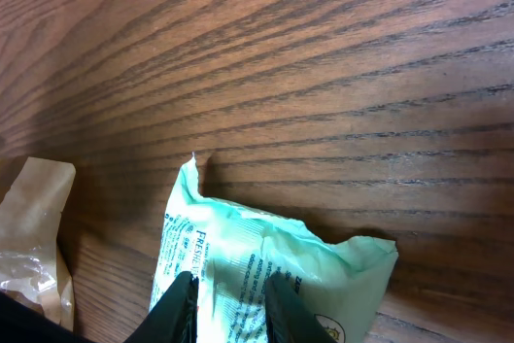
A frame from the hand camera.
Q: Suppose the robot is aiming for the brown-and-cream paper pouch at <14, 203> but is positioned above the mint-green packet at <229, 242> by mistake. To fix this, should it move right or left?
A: Left
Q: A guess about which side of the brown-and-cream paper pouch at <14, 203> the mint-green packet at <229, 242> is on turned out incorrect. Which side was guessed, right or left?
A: Left
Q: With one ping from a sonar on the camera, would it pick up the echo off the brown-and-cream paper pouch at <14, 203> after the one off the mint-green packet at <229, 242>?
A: Yes
